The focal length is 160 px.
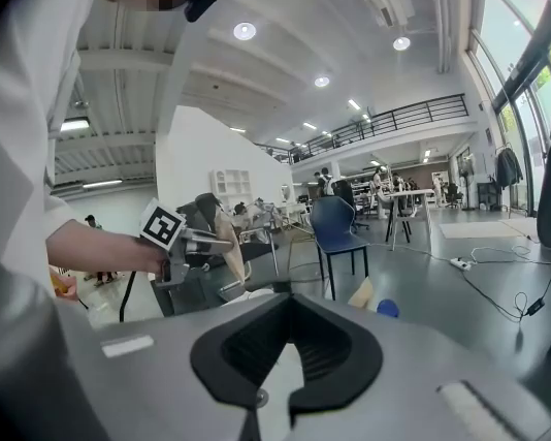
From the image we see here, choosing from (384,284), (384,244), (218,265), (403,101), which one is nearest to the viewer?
(384,284)

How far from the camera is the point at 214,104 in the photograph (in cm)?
555.5

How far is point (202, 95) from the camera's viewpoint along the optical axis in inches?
193.97

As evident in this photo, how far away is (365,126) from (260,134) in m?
5.373

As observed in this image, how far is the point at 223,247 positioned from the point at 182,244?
0.088 m

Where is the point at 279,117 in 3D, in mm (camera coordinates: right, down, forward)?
(77, -5097, 6818)

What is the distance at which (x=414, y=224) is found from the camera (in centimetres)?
259.1

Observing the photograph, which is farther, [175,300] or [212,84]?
[212,84]

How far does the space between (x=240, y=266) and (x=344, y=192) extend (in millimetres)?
2942

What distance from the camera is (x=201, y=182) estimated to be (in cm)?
336.4

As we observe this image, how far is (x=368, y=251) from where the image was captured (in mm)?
1917

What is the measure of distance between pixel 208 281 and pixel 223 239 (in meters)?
1.905

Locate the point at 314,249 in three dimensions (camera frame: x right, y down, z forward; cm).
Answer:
(64.8, 49.2, 254.0)

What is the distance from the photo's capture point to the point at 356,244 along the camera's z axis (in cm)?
114.4

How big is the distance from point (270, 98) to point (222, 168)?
4.627 m

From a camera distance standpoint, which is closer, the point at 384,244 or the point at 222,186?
the point at 384,244

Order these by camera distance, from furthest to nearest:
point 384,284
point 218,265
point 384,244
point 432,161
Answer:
point 432,161 > point 218,265 > point 384,244 > point 384,284

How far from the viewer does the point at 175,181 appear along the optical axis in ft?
8.843

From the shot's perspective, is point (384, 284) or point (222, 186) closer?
point (384, 284)

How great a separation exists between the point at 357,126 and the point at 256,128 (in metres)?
5.053

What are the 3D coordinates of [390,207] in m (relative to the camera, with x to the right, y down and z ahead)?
(1.682, -0.191, 1.911)

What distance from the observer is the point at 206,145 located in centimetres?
344.2

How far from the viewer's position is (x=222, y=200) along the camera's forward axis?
12.012 ft
